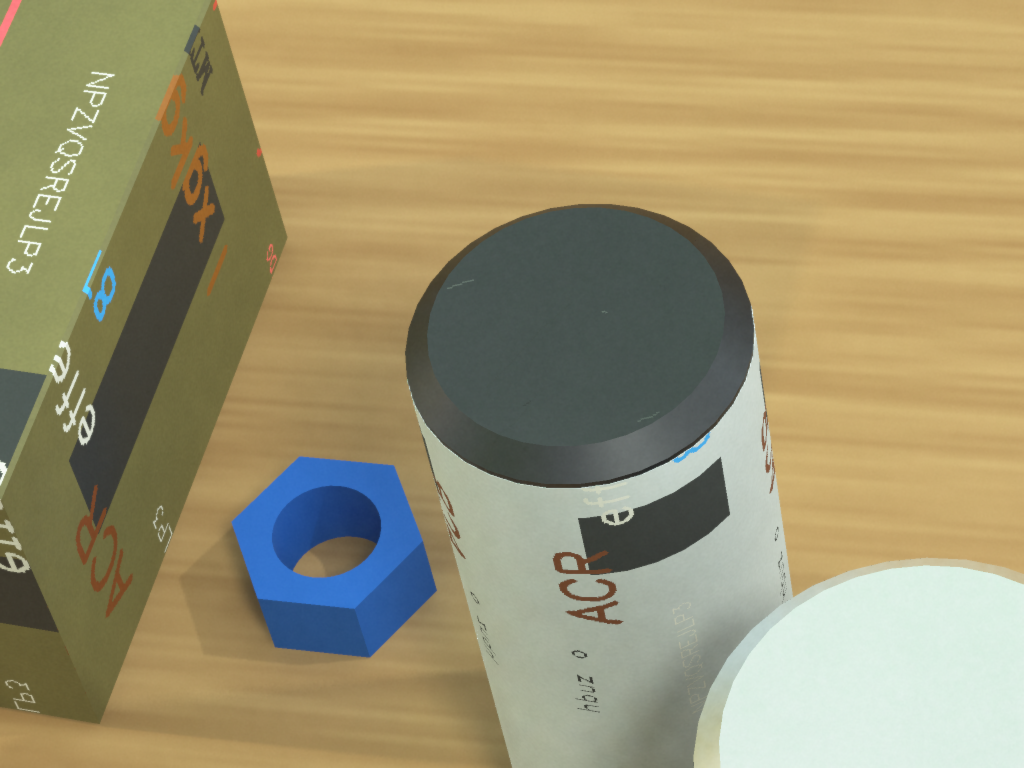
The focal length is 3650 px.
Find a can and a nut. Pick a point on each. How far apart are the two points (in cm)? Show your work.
Can: pixel (600, 475), depth ≈ 53.4 cm
Nut: pixel (321, 516), depth ≈ 68.9 cm
Offset across the image ≈ 5.0 cm
Depth offset = 68.9 - 53.4 = 15.5 cm
Distance = √(offset across the image² + depth offset²) = √(5.0² + 15.5²) = 16.3 cm
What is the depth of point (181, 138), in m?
0.676
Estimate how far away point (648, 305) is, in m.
0.548
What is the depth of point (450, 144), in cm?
75.0
